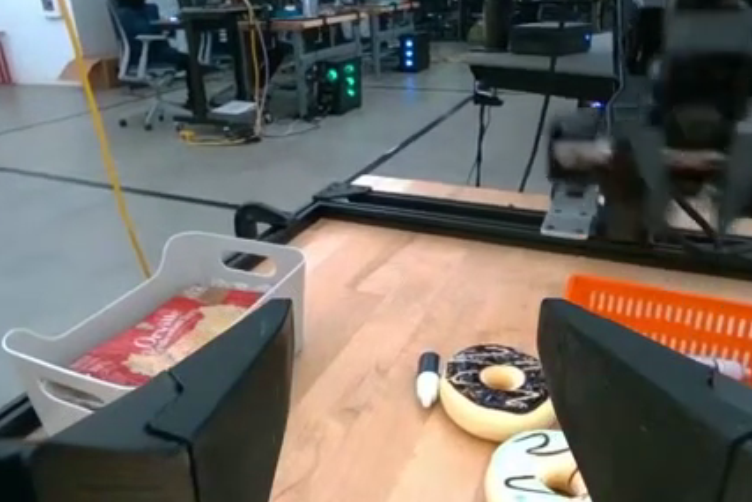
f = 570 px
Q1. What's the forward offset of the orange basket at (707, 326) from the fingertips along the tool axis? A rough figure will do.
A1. 11 inches

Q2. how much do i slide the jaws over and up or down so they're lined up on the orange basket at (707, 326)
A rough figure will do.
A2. 10 inches right and 7 inches down

